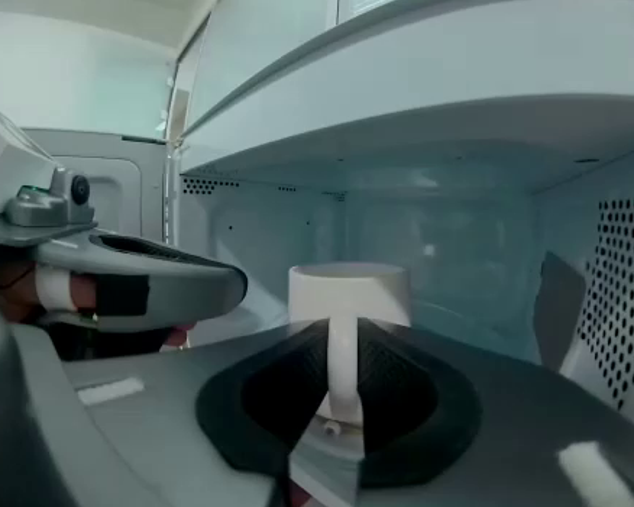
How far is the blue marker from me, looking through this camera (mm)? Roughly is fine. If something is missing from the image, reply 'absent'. absent
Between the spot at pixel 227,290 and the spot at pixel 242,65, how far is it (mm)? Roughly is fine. Somewhere around 991 millimeters.
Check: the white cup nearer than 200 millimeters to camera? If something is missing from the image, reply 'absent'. yes
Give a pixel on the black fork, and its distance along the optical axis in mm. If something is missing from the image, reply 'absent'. absent
